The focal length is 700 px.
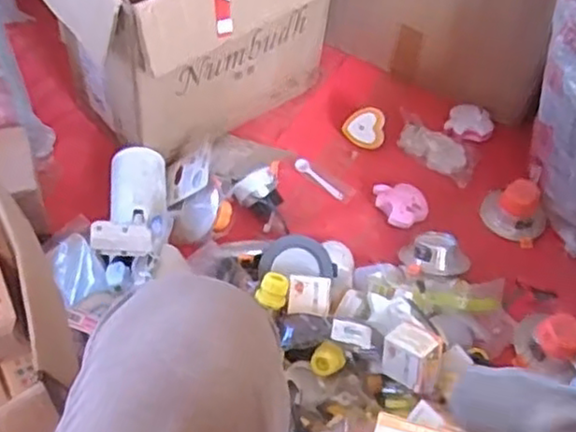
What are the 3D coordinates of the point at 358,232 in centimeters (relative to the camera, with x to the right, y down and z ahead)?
(10.7, 2.5, 106.4)

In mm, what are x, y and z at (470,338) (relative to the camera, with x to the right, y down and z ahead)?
(237, 158, 912)

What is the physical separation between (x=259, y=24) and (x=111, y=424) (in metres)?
0.716

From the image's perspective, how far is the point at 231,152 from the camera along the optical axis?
1.082m

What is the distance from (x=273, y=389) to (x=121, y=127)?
2.250ft

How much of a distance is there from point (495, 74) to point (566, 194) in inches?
8.76

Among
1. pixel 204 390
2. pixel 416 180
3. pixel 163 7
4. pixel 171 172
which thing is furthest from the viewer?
pixel 416 180

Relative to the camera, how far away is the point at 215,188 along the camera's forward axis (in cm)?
97.3

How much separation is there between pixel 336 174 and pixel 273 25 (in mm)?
254

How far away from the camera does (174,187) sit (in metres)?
1.029

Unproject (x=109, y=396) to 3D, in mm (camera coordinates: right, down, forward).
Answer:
(-99, 100, 390)

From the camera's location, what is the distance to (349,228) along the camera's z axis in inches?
42.00

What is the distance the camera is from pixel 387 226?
42.17 inches

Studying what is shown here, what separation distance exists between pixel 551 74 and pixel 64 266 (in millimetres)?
694

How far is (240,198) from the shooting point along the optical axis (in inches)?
39.85

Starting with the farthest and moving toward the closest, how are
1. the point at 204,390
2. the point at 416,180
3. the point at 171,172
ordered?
the point at 416,180, the point at 171,172, the point at 204,390

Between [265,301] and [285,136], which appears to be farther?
[285,136]

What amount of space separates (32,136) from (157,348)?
0.698 m

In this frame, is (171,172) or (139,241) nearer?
(139,241)

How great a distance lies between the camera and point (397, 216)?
1046 millimetres

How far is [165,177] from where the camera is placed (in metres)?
1.034

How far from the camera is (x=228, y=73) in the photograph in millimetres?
1022

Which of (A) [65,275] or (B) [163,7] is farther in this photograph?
(A) [65,275]
